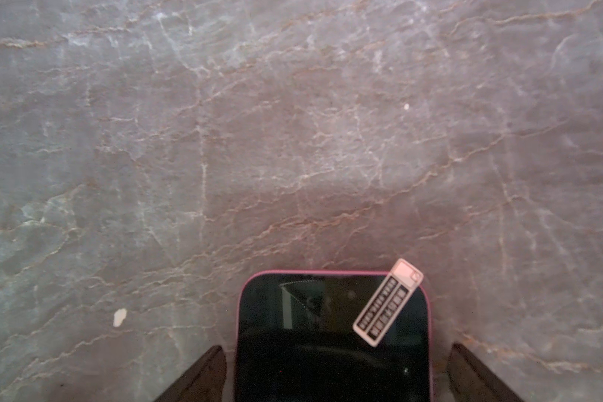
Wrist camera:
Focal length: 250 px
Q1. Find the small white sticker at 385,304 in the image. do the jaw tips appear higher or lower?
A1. lower

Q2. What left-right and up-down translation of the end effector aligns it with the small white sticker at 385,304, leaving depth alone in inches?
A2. 0.7 right, 0.8 up

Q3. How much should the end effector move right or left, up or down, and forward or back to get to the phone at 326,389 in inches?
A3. 0.1 left, 0.1 down, 0.3 back

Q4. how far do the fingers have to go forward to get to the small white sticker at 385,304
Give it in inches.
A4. 0.3

